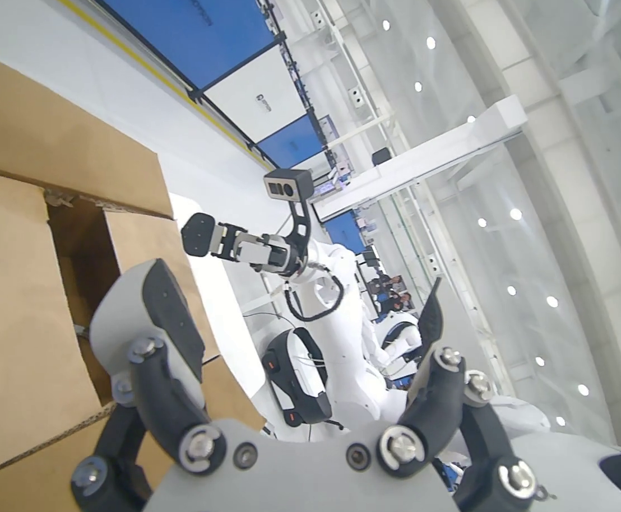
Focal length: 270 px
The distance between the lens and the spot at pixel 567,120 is 17 feet.
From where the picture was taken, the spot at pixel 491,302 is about 22 feet away.
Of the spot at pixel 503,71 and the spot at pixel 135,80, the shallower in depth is the spot at pixel 135,80.
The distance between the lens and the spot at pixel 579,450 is 1 foot.
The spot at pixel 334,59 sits 21 feet from the camera.
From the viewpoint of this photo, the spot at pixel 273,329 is 8 feet away.
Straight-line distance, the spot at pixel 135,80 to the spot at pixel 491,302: 26 feet.
